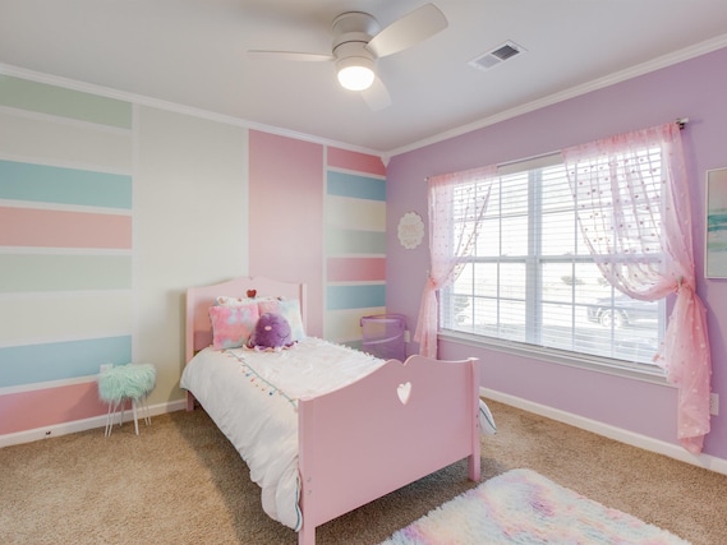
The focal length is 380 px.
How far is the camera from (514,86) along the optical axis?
9.22 ft

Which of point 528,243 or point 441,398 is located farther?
point 528,243

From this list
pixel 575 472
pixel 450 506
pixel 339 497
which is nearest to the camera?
pixel 339 497

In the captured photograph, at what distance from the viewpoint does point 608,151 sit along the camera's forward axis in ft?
8.72

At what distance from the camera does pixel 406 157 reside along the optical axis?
4270 mm

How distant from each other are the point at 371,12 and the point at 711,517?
9.96ft

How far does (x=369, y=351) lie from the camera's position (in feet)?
13.7

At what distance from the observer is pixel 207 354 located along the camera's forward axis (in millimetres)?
2912

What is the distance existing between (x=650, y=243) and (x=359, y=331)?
277 centimetres

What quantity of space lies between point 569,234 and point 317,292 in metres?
2.37

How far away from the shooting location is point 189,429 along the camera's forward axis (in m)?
2.82

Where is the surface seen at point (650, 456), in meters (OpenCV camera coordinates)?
(1.84, 1.18, 2.46)

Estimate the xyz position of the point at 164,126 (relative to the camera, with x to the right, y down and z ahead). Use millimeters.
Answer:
(-1614, -1179, 3107)

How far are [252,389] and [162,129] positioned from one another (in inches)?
89.7

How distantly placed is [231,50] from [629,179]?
8.84 feet

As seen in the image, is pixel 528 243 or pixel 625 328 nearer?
pixel 625 328

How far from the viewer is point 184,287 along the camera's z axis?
3210 millimetres

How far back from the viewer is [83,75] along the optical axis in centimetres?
266

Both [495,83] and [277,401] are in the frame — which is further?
[495,83]

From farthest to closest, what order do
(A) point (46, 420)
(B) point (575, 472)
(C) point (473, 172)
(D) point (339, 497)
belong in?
(C) point (473, 172)
(A) point (46, 420)
(B) point (575, 472)
(D) point (339, 497)

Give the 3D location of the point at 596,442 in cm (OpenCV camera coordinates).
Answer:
(160, 117, 265)

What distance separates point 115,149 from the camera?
2.90 meters

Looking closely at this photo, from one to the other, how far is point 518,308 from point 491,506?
1.81m
